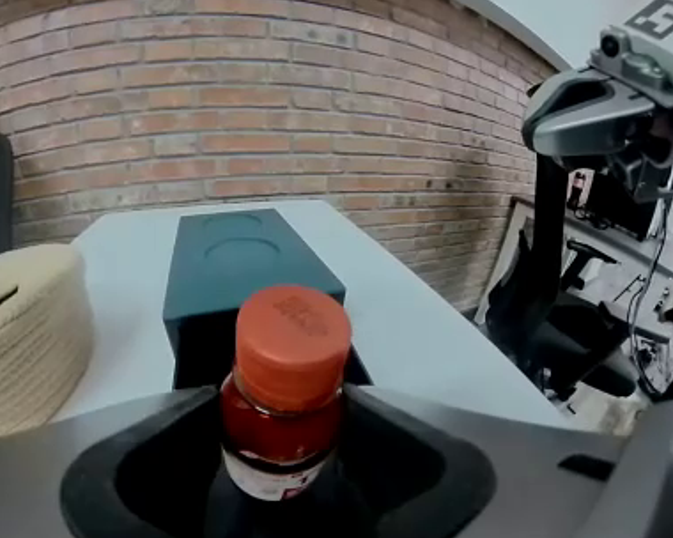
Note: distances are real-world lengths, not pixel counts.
The straight-line distance between point [316, 232] and point [429, 215] is 26.4 inches.
In this image, the depth of point [131, 133] is roughly 19.0 inches.
The z-distance from the camera to point [429, 215] is 41.4 inches.
Point [87, 122] lies at roughly 16.3 inches from the camera.
Relative to the camera, point [463, 358] sits at a depth of 10.9 inches.
Point [121, 78] sits 16.1 inches from the camera.
